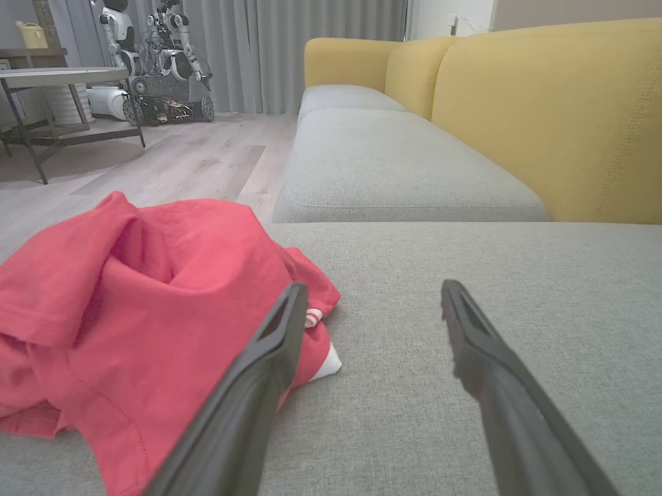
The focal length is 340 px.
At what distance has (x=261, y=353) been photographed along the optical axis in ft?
0.26

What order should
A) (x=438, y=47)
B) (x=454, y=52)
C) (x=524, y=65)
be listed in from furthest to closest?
(x=438, y=47) > (x=454, y=52) > (x=524, y=65)

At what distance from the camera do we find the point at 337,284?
0.32 m

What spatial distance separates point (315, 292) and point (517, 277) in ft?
0.67

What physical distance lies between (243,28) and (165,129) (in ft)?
4.17

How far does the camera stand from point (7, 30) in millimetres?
2389

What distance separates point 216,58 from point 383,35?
1.59m

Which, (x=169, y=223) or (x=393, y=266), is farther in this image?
(x=393, y=266)

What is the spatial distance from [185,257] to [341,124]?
97.6 cm

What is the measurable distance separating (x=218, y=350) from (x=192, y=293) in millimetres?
34

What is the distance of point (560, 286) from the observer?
303 mm

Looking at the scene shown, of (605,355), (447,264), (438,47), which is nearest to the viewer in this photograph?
(605,355)

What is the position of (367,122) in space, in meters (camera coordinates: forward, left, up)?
(1.170, -0.126, 0.433)

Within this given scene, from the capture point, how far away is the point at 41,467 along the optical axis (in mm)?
191

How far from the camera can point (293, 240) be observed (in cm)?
41.3

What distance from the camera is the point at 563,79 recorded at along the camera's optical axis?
0.66 m

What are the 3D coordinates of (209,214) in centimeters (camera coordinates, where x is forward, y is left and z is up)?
(25.5, 8.6, 2.4)

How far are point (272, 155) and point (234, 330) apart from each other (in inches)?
82.49

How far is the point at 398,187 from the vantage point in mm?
646

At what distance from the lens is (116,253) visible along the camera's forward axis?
21.4 centimetres

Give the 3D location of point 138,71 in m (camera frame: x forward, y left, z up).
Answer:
(3.109, 1.644, 1.523)

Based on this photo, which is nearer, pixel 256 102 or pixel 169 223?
pixel 169 223

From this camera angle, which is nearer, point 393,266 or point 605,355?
point 605,355
